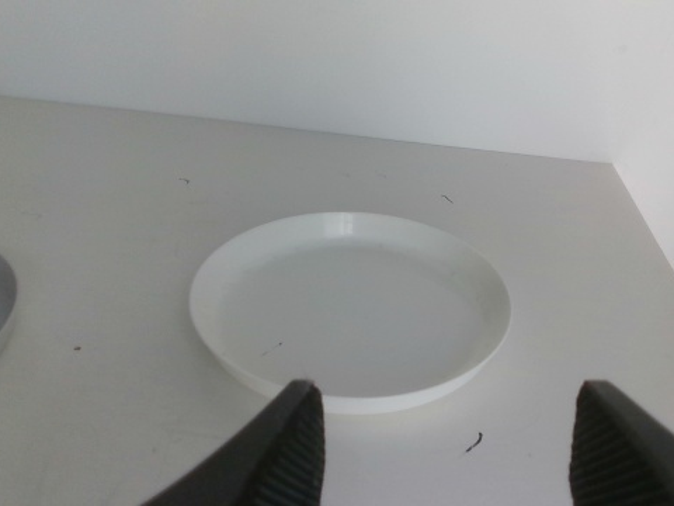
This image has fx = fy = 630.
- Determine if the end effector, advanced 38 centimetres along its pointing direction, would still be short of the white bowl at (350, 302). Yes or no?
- No
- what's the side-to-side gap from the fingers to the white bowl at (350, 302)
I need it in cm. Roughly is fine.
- For the white bowl at (350, 302): 5 centimetres left.
